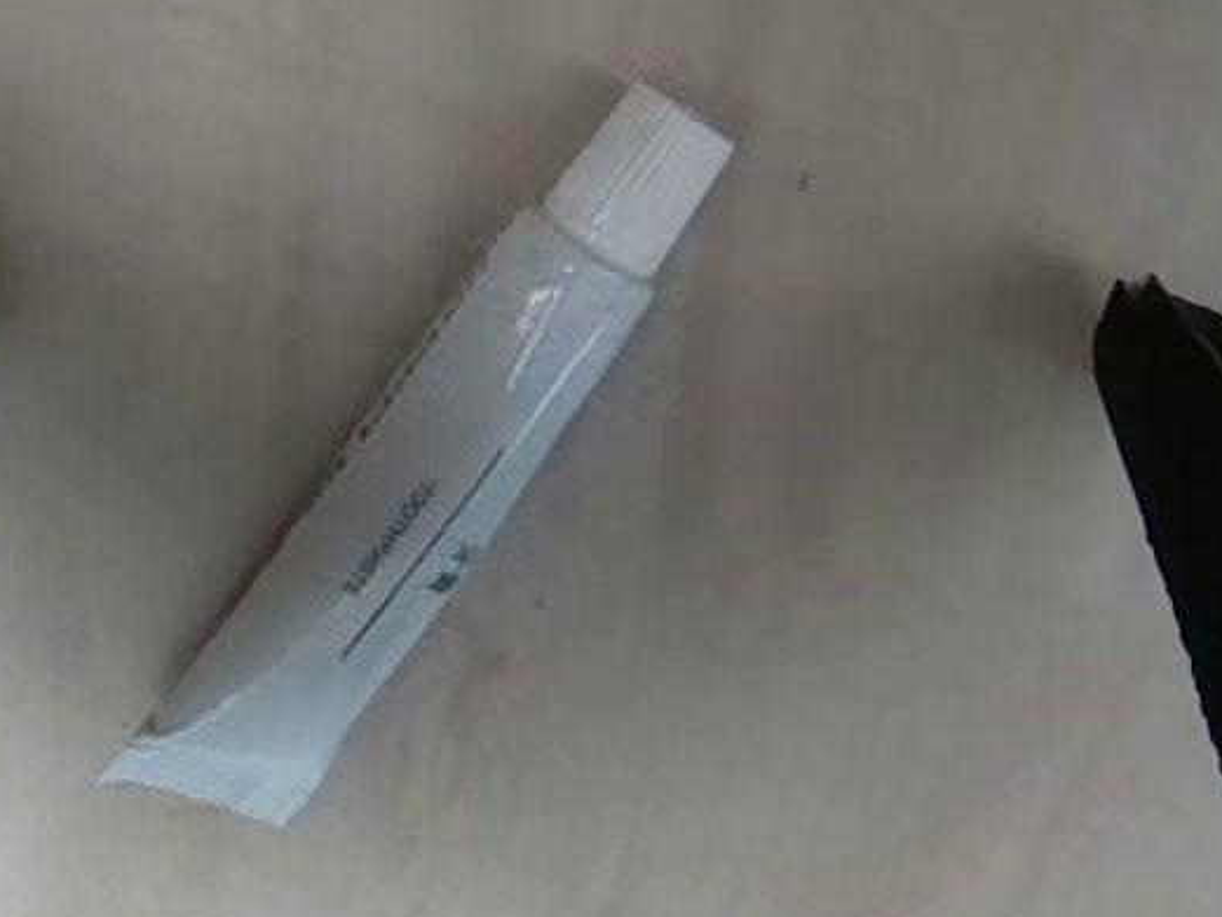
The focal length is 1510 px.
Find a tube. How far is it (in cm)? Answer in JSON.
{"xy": [432, 463], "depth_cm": 12.9}
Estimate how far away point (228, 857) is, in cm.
14.8
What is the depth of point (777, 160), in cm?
12.4
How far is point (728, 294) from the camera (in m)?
0.128
